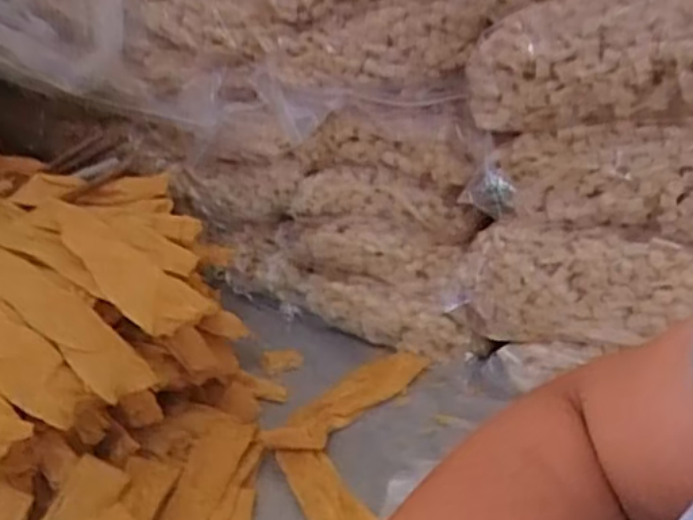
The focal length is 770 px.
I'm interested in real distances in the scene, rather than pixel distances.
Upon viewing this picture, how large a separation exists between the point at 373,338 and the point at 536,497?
41.88 inches

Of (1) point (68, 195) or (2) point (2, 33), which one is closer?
(1) point (68, 195)

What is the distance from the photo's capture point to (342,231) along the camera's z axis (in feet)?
4.573

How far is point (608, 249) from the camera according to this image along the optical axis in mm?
1073

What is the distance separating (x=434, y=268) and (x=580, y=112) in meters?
0.354

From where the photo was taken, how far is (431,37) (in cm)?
122.8

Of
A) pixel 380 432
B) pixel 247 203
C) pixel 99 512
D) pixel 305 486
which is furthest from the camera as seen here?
pixel 247 203

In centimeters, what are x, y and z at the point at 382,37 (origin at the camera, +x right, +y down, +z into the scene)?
(5.9, -36.4, 129.9)

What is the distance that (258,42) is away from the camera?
1413 millimetres

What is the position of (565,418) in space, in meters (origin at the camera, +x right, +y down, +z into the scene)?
(0.098, 0.071, 0.349)

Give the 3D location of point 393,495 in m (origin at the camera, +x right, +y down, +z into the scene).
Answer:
(0.064, 0.320, 1.041)

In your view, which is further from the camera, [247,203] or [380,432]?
[247,203]

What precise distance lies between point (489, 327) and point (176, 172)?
0.728 metres

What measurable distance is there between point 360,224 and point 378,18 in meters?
0.345

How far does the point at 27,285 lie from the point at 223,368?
0.348m

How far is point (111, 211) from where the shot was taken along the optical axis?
1.180 m

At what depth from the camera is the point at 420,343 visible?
1.306m

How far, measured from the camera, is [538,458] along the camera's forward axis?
0.333 metres

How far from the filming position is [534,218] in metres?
1.144

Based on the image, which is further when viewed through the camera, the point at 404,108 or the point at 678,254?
the point at 404,108

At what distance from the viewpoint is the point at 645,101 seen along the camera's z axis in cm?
104.9

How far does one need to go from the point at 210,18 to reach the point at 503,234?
2.391 ft

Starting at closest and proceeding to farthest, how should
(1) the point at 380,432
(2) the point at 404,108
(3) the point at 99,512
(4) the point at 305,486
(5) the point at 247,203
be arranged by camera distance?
1. (3) the point at 99,512
2. (4) the point at 305,486
3. (1) the point at 380,432
4. (2) the point at 404,108
5. (5) the point at 247,203
